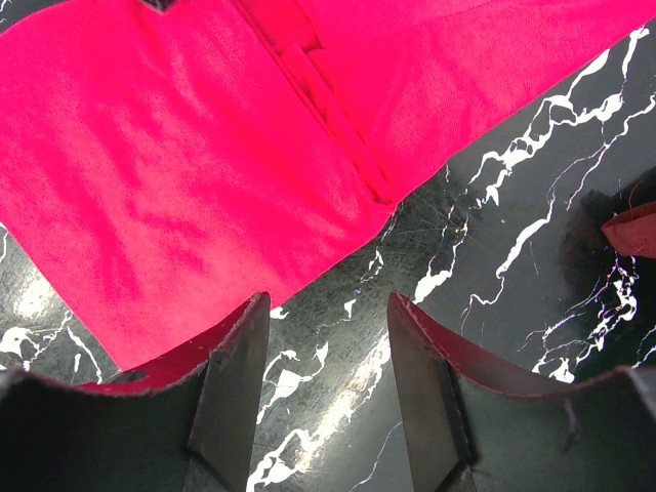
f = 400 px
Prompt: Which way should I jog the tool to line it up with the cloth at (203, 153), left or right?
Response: Left

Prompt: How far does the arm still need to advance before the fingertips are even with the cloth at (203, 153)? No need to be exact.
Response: 0.09 m

